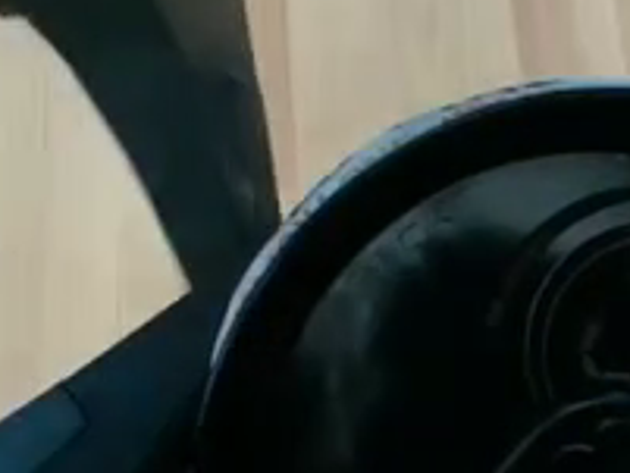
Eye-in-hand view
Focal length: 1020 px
Relative to the camera, pixel [242, 339] sits at a depth of 3.2 in.
Relative to the camera, pixel [559, 380] sits at a depth of 3.0 in.
Relative to the camera, pixel [496, 158] sits at a depth of 3.1 in.
Relative to the camera, pixel [355, 343] sits at a depth of 3.1 in.
Relative to the camera, pixel [29, 405] sits at a depth of 2.9 in.
